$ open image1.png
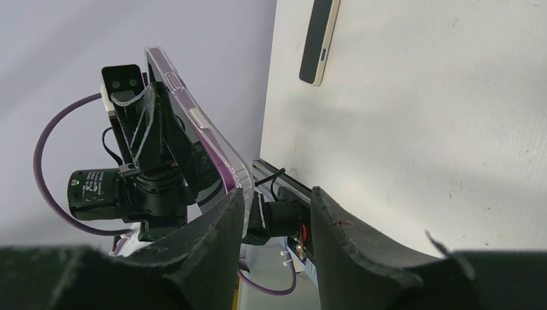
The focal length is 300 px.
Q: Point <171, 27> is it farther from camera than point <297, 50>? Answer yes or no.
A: yes
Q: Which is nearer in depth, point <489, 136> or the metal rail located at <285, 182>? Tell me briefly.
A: The nearer one is point <489, 136>.
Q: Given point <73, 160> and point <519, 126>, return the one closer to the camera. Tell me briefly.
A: Point <519, 126>, I think.
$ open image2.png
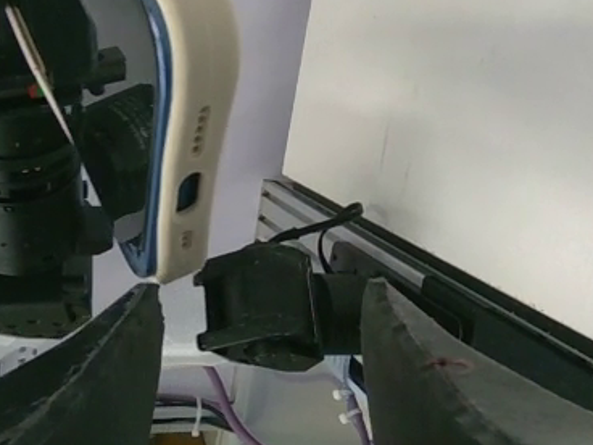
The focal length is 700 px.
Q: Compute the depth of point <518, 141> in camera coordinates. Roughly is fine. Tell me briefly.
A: The depth is 43 cm.
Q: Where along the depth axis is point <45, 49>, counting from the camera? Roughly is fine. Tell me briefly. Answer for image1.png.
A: Approximately 64 cm.
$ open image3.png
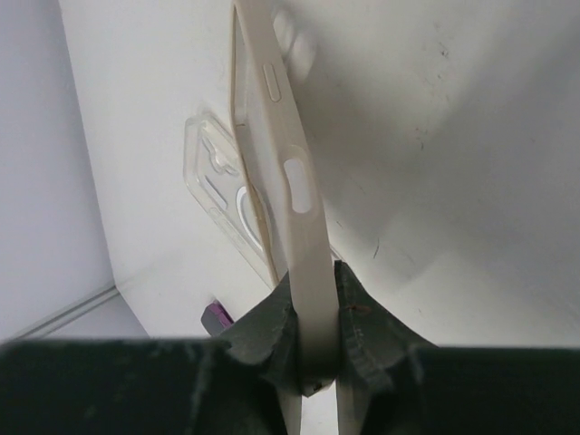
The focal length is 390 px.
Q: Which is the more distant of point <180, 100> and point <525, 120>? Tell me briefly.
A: point <180, 100>
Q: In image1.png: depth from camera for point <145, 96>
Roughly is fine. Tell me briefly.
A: About 25 cm.
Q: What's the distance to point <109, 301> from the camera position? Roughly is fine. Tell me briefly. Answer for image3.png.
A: 96 cm, roughly.
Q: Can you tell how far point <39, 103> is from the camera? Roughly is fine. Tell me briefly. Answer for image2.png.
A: Looks like 25 cm.
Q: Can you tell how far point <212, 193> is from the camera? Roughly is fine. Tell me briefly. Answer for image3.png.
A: I'd estimate 30 cm.
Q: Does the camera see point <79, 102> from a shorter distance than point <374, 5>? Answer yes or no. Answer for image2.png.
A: yes
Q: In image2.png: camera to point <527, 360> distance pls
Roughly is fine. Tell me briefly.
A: I'd estimate 41 cm.
